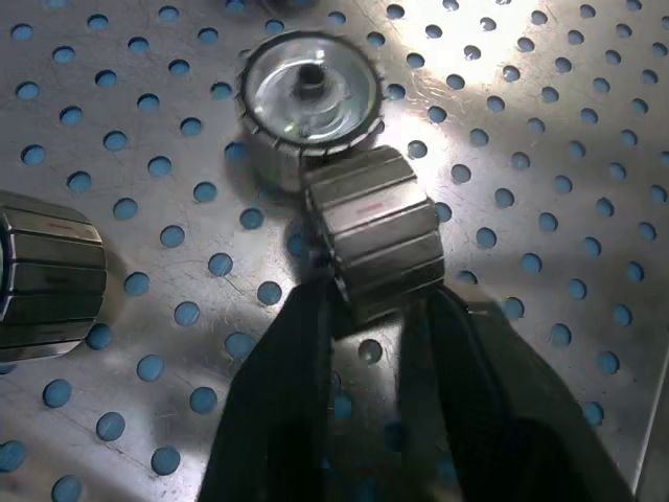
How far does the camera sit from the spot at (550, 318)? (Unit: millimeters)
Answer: 107 millimeters.
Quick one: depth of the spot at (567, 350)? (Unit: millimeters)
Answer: 105 millimeters.
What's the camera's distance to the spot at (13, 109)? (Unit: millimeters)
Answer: 111 millimeters.
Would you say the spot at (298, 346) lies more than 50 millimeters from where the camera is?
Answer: Yes.
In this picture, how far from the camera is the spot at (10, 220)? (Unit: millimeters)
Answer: 73 millimeters.
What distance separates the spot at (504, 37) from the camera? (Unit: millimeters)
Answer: 135 millimeters.
